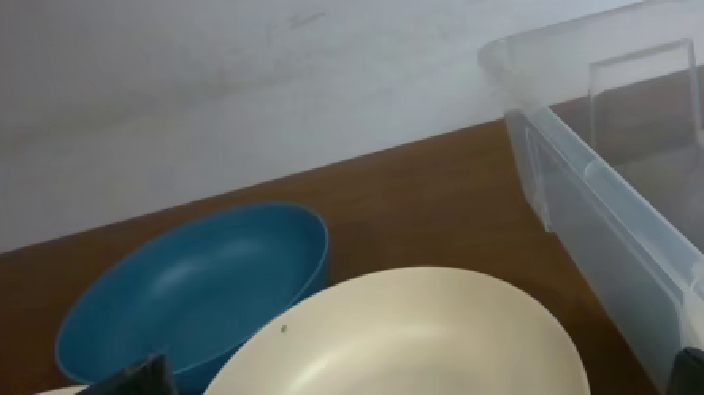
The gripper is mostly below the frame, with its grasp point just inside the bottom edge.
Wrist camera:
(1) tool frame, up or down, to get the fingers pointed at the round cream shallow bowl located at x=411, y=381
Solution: It's down in the gripper's frame.
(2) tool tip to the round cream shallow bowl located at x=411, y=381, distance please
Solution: 233 millimeters, roughly.
